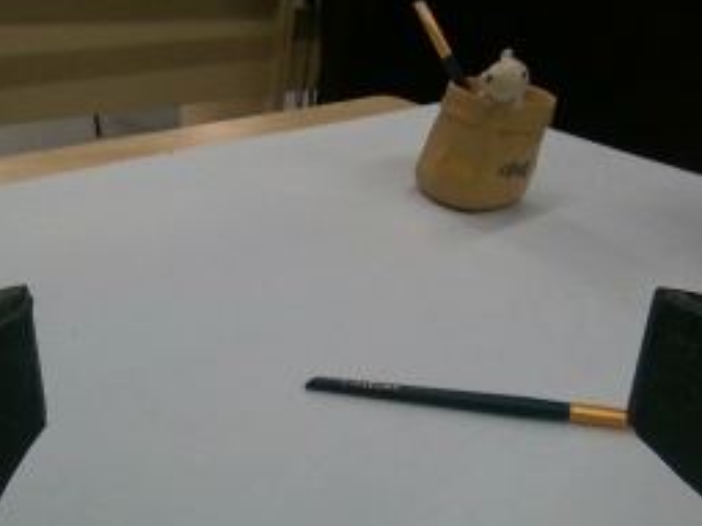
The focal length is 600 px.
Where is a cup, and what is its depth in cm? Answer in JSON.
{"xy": [480, 150], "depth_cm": 40.0}
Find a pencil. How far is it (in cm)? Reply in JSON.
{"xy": [502, 403], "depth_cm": 24.7}
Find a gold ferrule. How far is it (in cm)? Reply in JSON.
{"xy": [598, 417], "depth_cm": 24.5}
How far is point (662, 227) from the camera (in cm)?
43.4
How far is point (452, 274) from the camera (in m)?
0.348
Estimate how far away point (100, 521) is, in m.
0.190
